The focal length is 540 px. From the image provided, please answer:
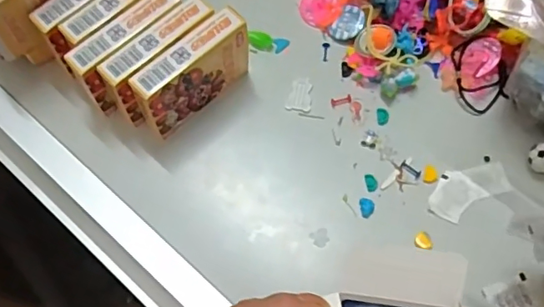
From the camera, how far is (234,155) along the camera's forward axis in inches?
16.45

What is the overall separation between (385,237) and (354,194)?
3.8 centimetres

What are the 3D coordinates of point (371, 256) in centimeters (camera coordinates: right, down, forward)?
(7.1, 7.3, 38.2)

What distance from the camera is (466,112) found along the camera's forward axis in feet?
1.404

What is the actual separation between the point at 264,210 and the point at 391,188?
95 millimetres

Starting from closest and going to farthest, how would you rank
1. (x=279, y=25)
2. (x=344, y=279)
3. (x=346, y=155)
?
1. (x=344, y=279)
2. (x=346, y=155)
3. (x=279, y=25)

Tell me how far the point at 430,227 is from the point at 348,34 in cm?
16.9

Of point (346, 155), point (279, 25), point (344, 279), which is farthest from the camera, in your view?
point (279, 25)

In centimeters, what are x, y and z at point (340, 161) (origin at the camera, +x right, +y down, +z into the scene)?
(5.2, 0.6, 41.1)

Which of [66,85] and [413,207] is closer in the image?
[413,207]

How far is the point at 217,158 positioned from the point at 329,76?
0.112 meters

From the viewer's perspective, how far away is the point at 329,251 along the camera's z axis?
0.382 metres

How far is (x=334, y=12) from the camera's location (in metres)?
0.458

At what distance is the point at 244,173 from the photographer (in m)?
0.412

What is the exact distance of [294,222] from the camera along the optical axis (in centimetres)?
39.4

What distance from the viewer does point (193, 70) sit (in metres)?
0.377

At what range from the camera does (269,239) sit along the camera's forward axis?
1.275 ft

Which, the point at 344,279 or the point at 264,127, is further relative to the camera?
the point at 264,127

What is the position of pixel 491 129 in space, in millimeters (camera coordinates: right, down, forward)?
(168, -18, 423)

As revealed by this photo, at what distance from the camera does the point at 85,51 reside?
372 mm

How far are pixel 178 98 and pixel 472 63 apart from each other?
0.231 metres

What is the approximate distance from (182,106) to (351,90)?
135mm

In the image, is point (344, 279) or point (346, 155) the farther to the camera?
point (346, 155)
